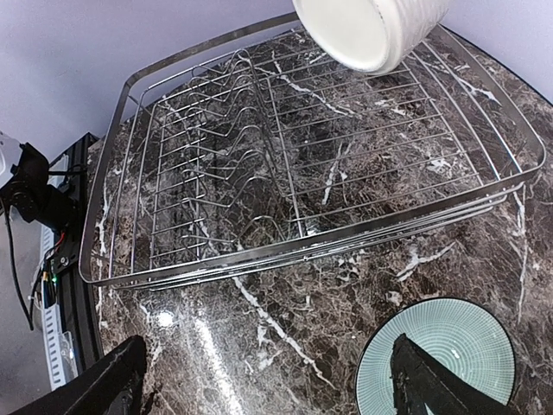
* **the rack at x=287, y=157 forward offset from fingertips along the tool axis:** 11 in
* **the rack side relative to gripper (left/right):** right
